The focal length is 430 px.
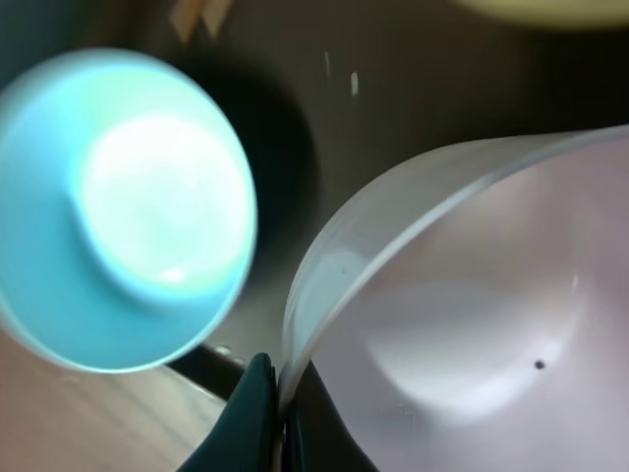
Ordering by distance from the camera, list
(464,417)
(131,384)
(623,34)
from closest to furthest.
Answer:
(464,417)
(623,34)
(131,384)

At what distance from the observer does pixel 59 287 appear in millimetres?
181

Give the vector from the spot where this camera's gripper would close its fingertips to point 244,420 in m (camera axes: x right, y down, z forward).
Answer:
(-0.002, -0.006, -0.031)

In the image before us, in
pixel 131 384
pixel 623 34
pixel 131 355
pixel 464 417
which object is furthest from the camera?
pixel 131 384

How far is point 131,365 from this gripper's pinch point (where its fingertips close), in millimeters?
83

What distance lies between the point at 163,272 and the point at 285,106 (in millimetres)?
95

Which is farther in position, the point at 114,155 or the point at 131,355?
the point at 114,155

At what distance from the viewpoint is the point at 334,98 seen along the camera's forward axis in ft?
0.624

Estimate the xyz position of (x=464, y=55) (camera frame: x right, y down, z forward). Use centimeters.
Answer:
(6.3, -7.7, 18.6)

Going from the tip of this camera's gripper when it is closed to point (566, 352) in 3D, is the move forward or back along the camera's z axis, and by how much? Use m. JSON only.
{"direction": "forward", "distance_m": 0.037}

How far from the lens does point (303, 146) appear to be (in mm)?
192

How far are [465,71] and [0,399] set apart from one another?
0.279 m

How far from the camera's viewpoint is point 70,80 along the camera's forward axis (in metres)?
0.156

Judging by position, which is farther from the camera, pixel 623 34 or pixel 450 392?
pixel 623 34

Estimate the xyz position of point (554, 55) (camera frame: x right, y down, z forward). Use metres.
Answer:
(0.098, -0.074, 0.183)

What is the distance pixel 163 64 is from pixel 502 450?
0.203 m

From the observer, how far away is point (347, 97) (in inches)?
7.47

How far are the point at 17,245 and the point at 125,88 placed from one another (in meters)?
0.083

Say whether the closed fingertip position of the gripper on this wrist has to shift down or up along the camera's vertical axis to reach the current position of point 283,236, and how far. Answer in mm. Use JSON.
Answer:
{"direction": "up", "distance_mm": 34}

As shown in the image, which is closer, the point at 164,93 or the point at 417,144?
the point at 164,93

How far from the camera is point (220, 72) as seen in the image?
194mm

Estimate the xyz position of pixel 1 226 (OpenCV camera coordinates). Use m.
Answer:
(-0.131, -0.004, 0.166)

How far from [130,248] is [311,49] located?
0.125m

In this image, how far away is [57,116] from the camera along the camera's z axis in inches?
6.54

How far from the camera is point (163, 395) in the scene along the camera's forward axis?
202 mm

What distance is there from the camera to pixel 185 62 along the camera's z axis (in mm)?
195
